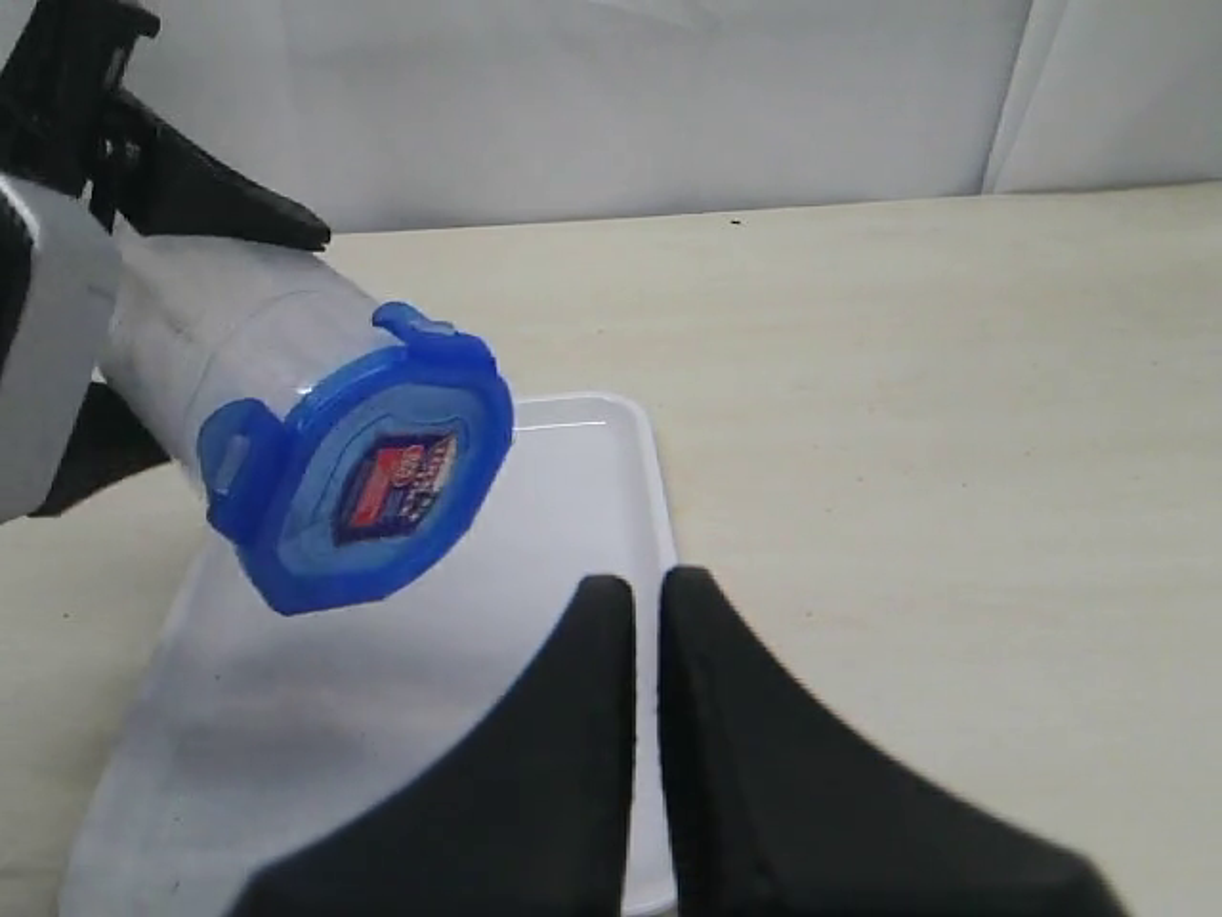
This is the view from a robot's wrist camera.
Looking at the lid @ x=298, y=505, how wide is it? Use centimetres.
6.6 cm
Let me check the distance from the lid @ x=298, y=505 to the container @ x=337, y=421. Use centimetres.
2.1 cm
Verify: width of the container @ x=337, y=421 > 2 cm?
yes
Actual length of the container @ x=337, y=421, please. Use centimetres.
9.6 cm
